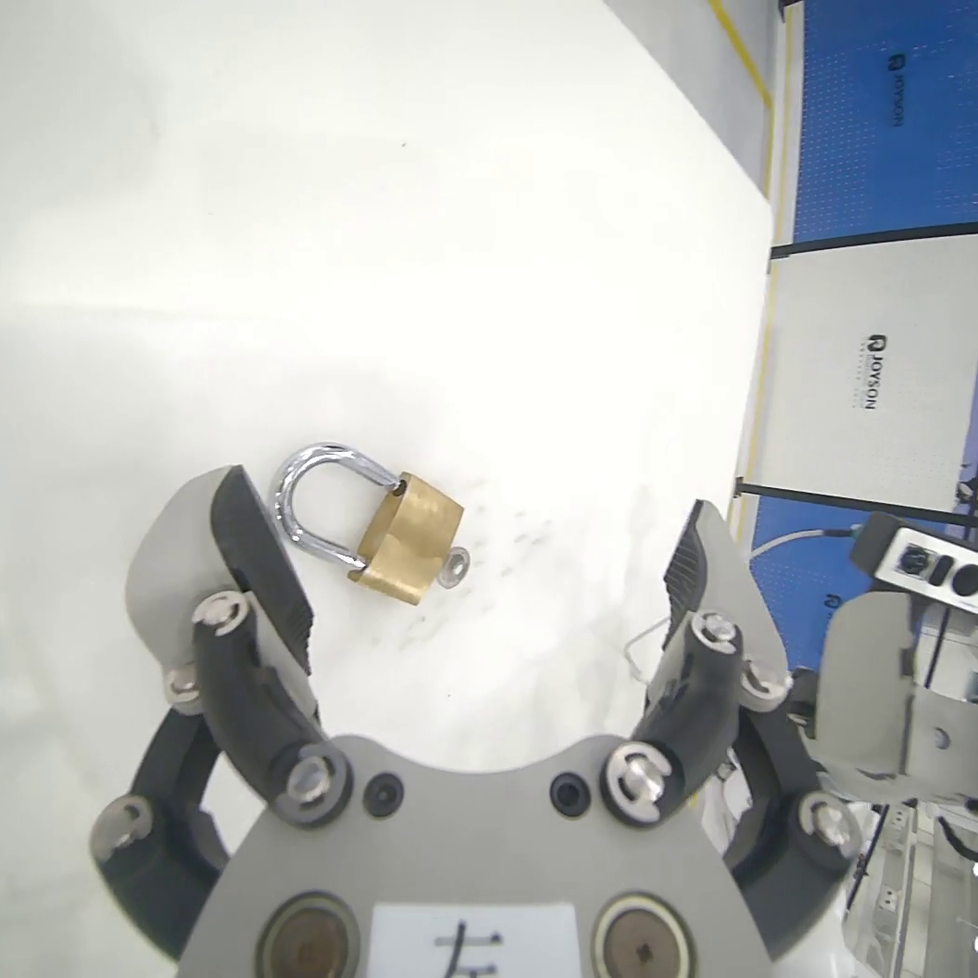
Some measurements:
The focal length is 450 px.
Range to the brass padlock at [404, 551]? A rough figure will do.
17 cm
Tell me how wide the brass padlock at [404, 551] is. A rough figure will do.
4 cm
